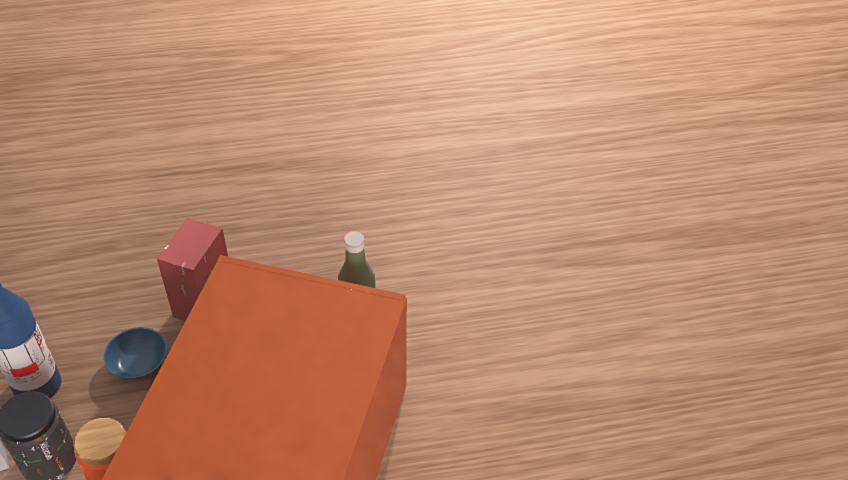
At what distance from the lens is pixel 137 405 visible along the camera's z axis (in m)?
1.599

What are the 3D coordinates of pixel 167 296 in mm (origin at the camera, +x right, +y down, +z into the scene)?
(-429, 95, 1674)

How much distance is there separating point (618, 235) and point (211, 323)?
804 mm

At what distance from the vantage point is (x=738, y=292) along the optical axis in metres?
1.772

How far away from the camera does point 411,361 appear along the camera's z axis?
5.457 ft

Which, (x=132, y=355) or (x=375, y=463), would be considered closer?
(x=375, y=463)

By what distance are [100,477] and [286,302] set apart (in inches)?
13.86

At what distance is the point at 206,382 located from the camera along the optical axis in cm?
135.8

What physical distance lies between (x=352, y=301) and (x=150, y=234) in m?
0.567

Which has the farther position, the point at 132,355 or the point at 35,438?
the point at 132,355

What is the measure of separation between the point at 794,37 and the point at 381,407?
141.6 cm

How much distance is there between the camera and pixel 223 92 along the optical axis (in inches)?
83.26

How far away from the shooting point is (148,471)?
126.8cm

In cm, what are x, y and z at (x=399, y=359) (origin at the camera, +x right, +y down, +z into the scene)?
(-3.7, 18.0, 150.7)

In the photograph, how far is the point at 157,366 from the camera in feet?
5.298

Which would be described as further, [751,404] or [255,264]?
[751,404]

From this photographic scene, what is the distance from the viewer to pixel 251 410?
4.362ft
